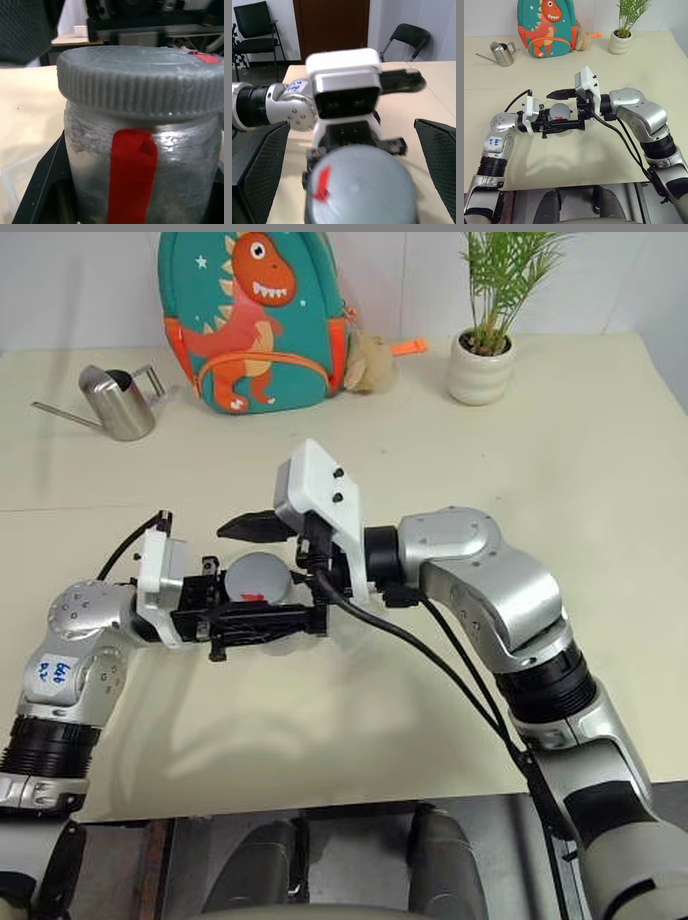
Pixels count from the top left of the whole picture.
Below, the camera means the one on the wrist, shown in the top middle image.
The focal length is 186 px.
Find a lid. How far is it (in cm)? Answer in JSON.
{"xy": [360, 187], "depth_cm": 7.7}
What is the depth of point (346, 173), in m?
0.081
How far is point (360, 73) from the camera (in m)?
0.114
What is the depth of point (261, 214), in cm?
6.6
